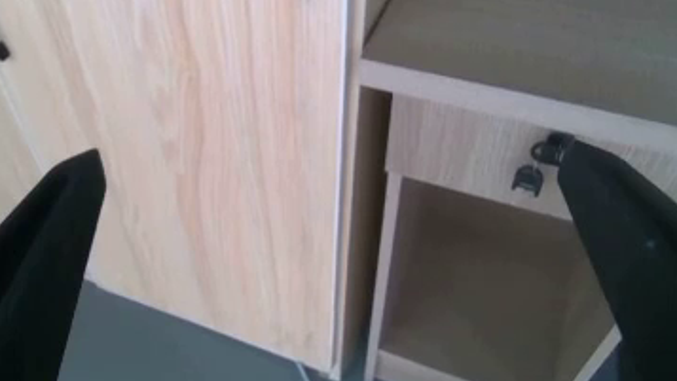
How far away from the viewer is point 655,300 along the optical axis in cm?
10.4

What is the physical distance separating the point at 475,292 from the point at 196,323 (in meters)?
0.448

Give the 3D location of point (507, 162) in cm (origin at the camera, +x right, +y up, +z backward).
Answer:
(14.5, 2.4, -55.5)

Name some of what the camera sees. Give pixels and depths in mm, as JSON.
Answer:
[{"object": "cabinet door", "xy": [177, 88], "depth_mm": 602}]

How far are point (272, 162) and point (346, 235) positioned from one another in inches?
4.99

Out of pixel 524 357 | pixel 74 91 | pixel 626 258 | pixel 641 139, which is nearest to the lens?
pixel 626 258

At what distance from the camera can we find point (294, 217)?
0.694 m

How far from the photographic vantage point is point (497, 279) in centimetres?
102.5

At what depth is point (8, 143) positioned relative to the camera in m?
0.792

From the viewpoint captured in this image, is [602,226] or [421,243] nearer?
[602,226]

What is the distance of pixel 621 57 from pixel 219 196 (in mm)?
424

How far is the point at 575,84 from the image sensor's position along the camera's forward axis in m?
0.501

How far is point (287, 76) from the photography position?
54.5 centimetres

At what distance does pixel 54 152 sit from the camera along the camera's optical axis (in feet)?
2.507

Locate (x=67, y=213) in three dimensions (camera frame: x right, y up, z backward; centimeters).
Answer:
(-4.8, -0.4, -10.6)

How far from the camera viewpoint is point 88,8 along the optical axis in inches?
22.10

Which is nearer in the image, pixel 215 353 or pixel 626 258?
pixel 626 258

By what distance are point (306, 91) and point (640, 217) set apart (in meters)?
0.454
